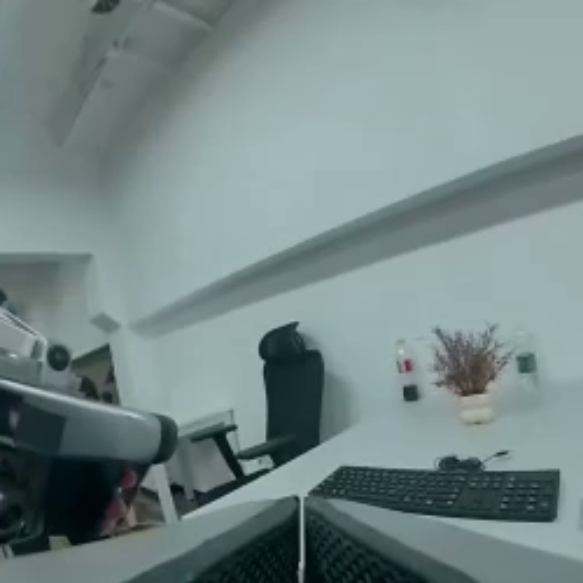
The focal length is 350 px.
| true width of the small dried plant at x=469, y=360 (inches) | 8 |
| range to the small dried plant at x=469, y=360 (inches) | 34 |
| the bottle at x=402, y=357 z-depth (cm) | 133 |
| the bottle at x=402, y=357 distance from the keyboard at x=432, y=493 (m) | 0.83 |
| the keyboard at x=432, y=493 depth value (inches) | 21 |
